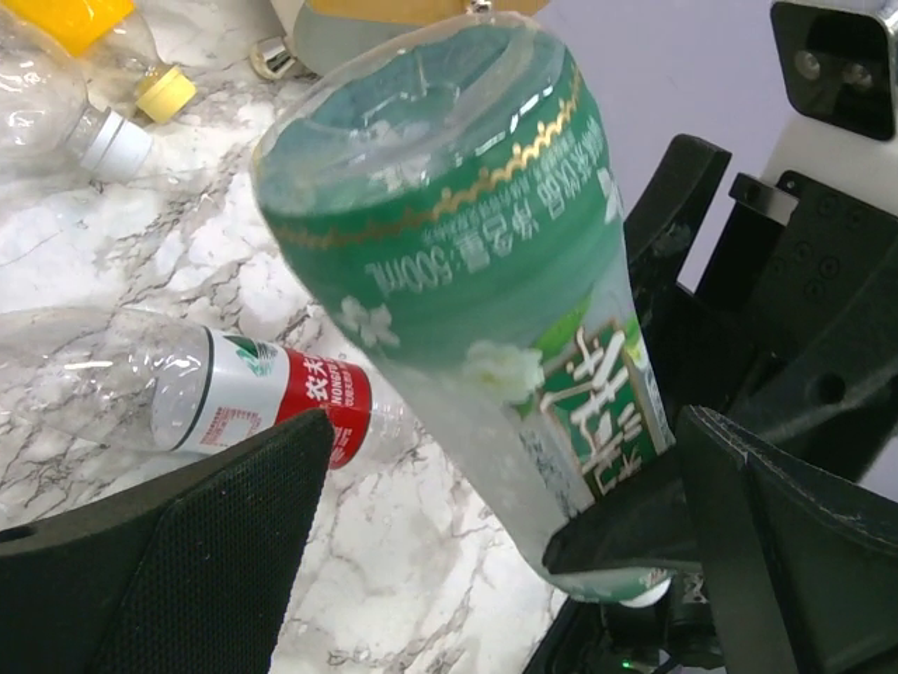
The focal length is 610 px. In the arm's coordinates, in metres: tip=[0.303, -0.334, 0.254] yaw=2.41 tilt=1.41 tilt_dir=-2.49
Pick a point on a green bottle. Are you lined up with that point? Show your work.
Green bottle: pixel (437, 188)
Going straight down, the gripper lands at: (501, 420)
Error right in the picture ≈ -0.060 m
Error up in the picture ≈ 0.009 m
Picture right, in the arm's axes = (cos(yaw), sin(yaw)) = (cos(2.41), sin(2.41)) = (-0.744, 0.668)
Picture up, in the arm's axes = (-sin(yaw), cos(yaw)) = (-0.668, -0.744)
Move = error right × picture right + error up × picture up = -0.060 × (-0.744, 0.668) + 0.009 × (-0.668, -0.744) = (0.039, -0.047) m
Goal = tip + move = (0.303, -0.334) + (0.039, -0.047) = (0.342, -0.381) m
Distance to move = √(0.039² + (-0.047)²) = 0.061 m
Lined up (within 0.02 m)? 0.061 ≥ 0.02, so no
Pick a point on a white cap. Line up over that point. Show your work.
White cap: pixel (115, 155)
Going straight down, the gripper lands at: (501, 420)
Error right in the picture ≈ -0.066 m
Error up in the picture ≈ 0.163 m
Picture right, in the arm's axes = (cos(yaw), sin(yaw)) = (cos(2.41), sin(2.41)) = (-0.744, 0.668)
Picture up, in the arm's axes = (-sin(yaw), cos(yaw)) = (-0.668, -0.744)
Move = error right × picture right + error up × picture up = -0.066 × (-0.744, 0.668) + 0.163 × (-0.668, -0.744) = (-0.060, -0.165) m
Goal = tip + move = (0.303, -0.334) + (-0.060, -0.165) = (0.243, -0.499) m
Distance to move = √((-0.060)² + (-0.165)²) = 0.176 m
Already lined up (within 0.02 m)? 0.176 ≥ 0.02, so no
